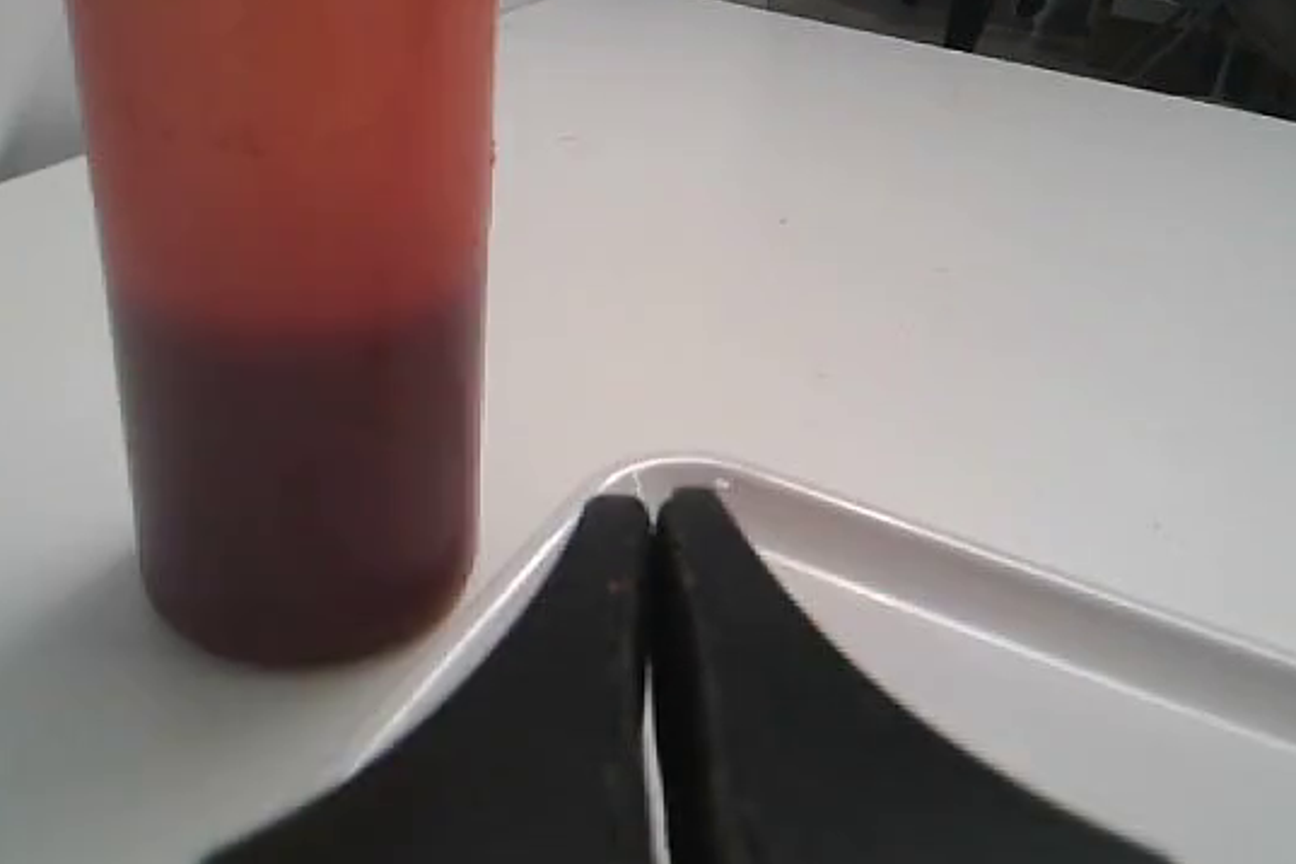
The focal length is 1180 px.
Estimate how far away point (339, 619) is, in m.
0.237
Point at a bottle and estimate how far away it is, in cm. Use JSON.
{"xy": [285, 240], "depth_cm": 20.2}
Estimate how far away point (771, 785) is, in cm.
6.8
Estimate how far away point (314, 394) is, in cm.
21.8
